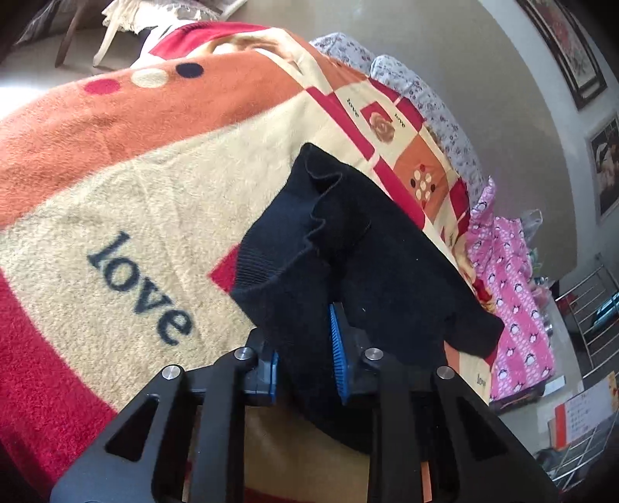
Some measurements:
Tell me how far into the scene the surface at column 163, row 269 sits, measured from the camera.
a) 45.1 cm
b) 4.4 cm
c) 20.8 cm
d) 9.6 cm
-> d) 9.6 cm
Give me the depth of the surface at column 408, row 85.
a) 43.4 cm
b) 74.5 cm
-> b) 74.5 cm
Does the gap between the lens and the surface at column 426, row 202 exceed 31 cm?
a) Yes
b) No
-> a) Yes
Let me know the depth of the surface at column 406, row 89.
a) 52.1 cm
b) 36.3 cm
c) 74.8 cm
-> c) 74.8 cm
